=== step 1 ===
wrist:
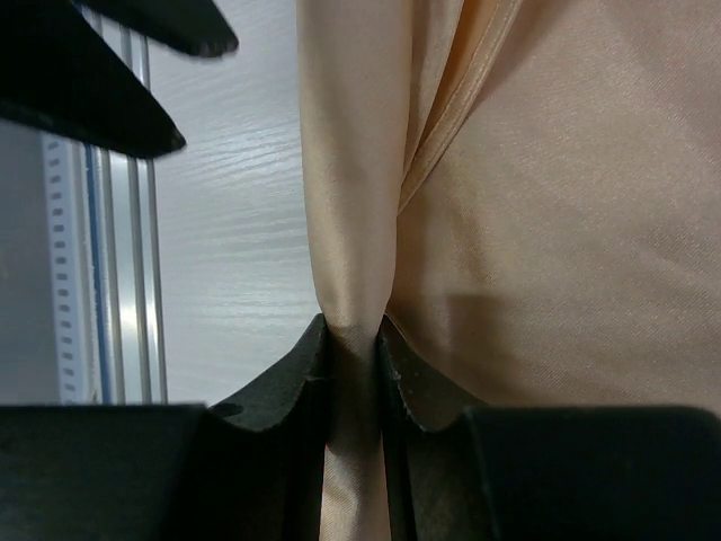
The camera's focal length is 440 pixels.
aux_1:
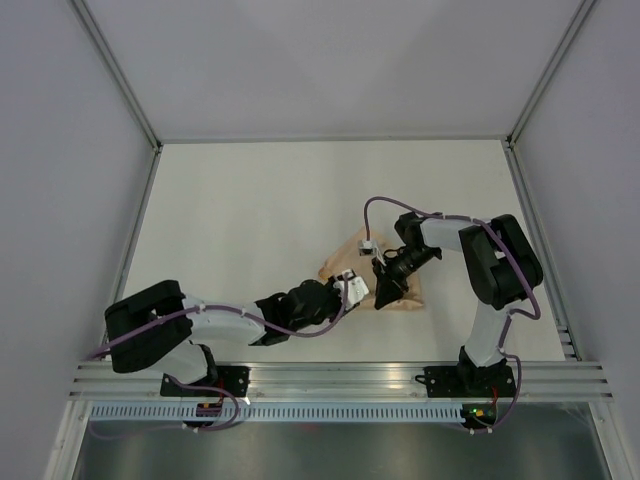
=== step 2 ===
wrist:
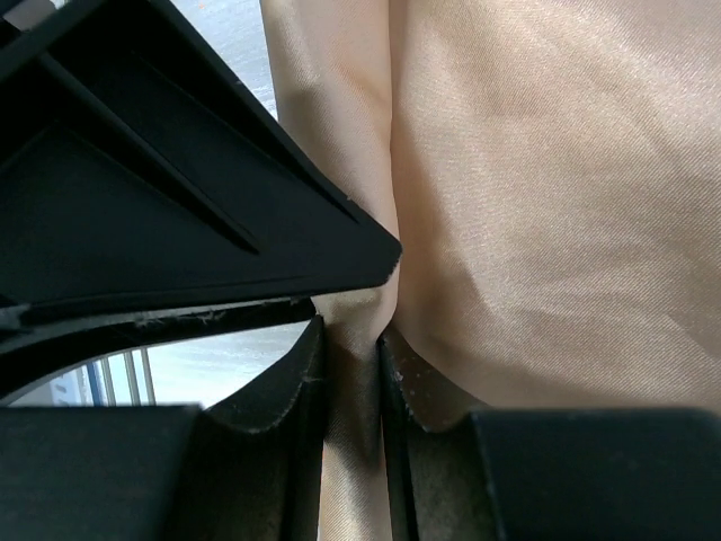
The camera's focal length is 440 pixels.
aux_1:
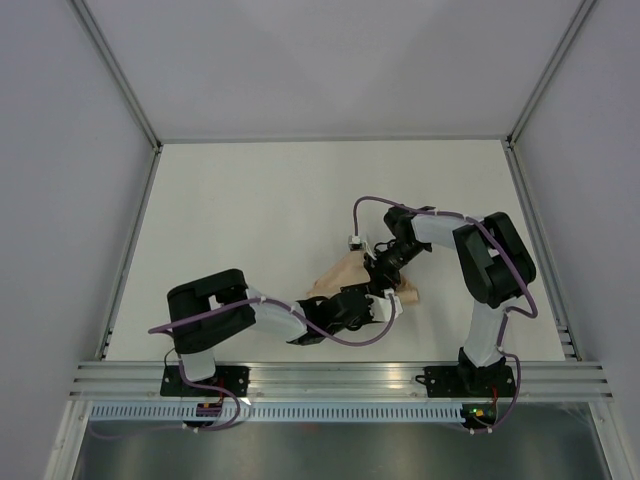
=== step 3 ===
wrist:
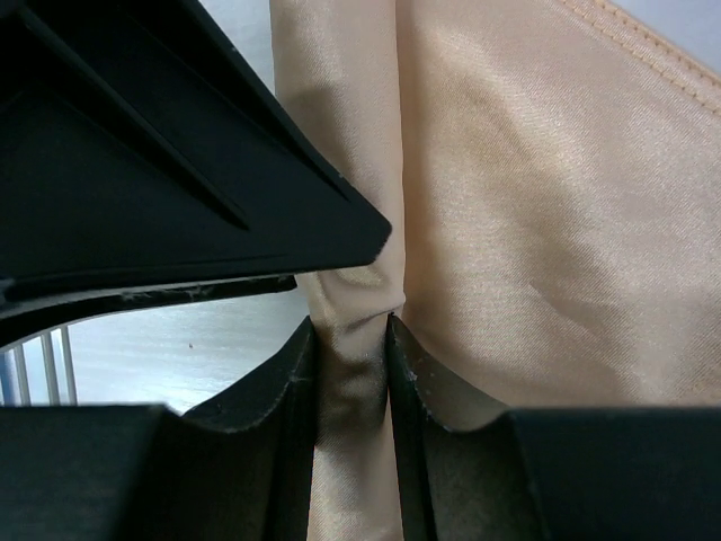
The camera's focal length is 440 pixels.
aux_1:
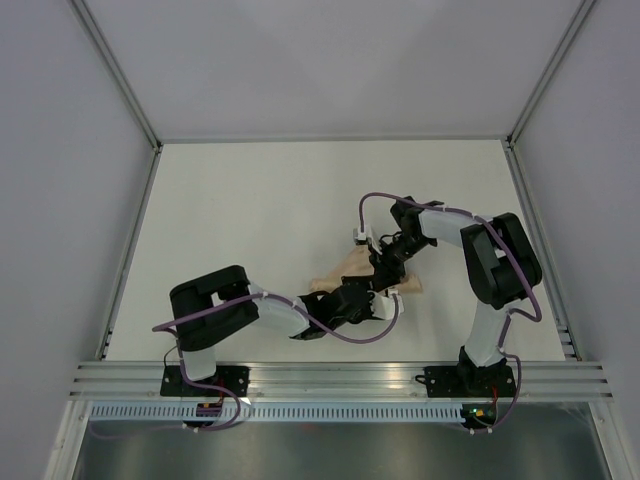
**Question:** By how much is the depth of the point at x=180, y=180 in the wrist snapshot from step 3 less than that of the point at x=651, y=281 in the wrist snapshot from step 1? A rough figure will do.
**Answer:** 0.02 meters

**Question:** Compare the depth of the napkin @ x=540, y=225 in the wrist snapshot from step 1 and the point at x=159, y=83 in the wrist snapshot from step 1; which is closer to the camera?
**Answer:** the napkin @ x=540, y=225 in the wrist snapshot from step 1

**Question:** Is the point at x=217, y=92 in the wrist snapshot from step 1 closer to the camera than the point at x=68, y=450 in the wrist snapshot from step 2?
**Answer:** no

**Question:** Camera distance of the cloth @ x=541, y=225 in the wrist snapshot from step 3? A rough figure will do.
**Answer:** around 0.13 meters

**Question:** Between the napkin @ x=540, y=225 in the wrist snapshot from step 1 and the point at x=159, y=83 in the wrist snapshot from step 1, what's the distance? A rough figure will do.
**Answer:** around 0.20 meters

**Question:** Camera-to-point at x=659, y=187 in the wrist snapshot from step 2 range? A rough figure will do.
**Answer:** around 0.10 meters

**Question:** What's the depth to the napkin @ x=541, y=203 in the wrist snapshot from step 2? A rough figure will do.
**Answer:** around 0.12 meters

